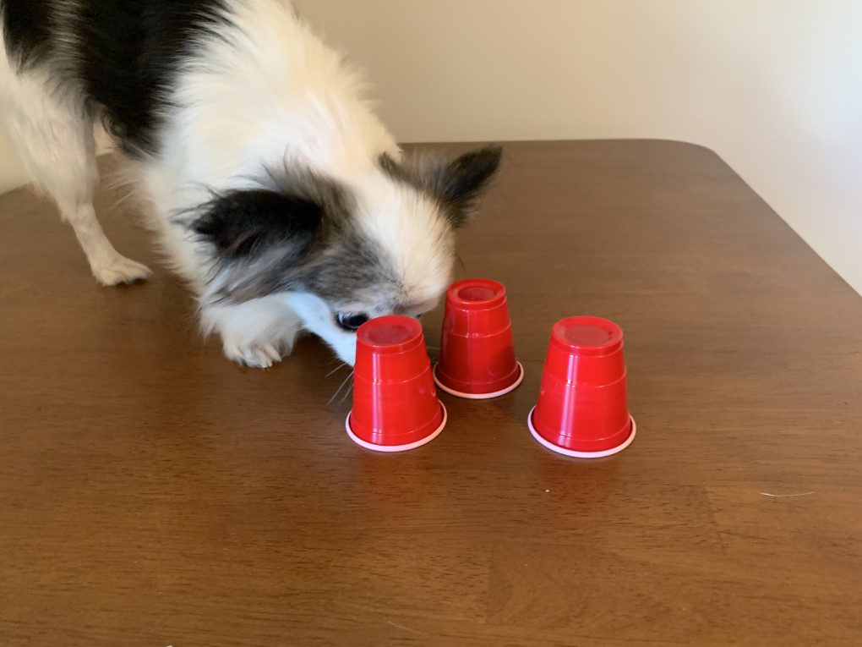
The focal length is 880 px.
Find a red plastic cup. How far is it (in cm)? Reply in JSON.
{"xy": [585, 391], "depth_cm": 38.4}
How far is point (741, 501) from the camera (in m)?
0.366
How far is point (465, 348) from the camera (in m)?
0.434
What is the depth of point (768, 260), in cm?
54.1
